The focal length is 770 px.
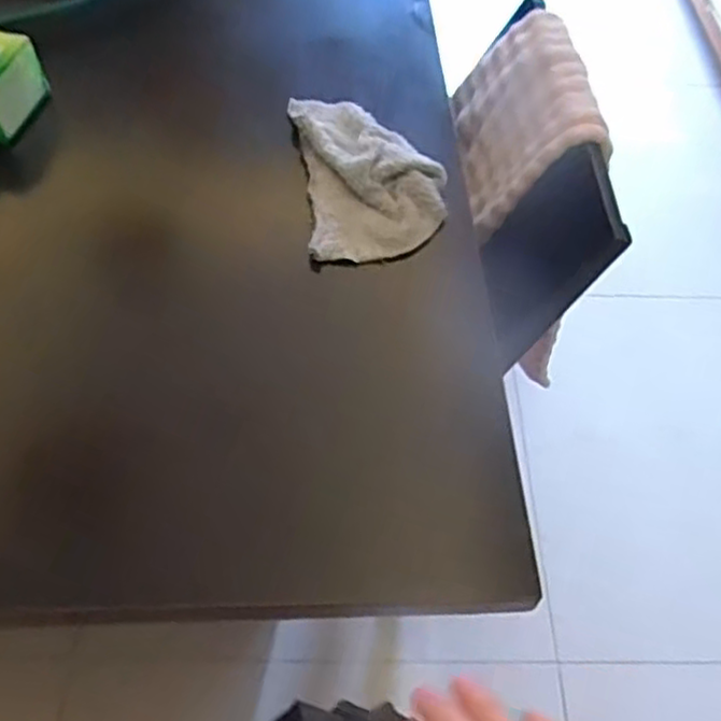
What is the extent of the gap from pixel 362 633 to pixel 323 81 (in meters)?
0.86

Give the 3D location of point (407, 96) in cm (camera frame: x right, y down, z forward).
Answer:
(5.3, -29.7, 86.4)

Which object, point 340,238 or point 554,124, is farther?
point 554,124

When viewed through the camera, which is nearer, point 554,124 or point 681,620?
point 554,124

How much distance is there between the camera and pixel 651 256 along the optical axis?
6.045 feet

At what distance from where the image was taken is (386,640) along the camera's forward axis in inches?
50.30

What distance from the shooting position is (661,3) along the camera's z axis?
7.868ft

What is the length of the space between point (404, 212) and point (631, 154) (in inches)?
56.47

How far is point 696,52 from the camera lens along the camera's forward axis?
2288mm

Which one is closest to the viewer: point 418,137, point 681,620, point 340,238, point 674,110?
point 340,238

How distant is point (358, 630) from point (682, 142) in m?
1.53

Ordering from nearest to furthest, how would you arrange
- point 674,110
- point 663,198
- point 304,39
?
1. point 304,39
2. point 663,198
3. point 674,110

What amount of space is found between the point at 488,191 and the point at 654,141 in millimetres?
1278

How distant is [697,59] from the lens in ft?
7.45

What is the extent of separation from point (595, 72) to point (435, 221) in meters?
1.71

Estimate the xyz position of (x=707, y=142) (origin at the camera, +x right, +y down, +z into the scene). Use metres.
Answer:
(0.921, -0.578, 2.039)

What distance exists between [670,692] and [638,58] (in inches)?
67.37

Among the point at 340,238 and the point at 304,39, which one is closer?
the point at 340,238

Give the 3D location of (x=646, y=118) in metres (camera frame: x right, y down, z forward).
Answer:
(0.772, -0.652, 2.076)

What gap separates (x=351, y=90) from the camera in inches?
34.01

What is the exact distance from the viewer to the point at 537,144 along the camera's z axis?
2.834ft

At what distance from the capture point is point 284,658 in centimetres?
125.4

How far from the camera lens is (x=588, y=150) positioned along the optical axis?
810 millimetres
